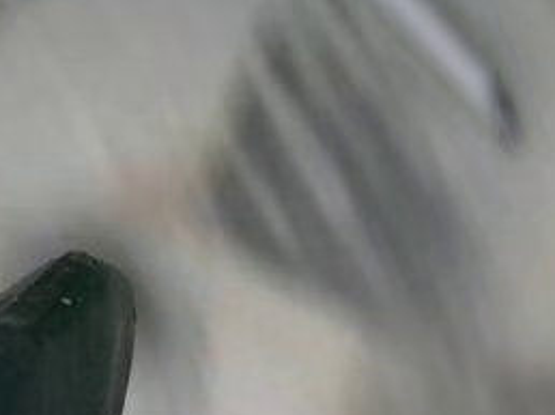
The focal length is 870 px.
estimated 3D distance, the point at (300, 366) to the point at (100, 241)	0.222 meters
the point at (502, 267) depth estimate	0.760 meters
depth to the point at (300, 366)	0.734 meters
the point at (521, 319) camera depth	0.736 meters
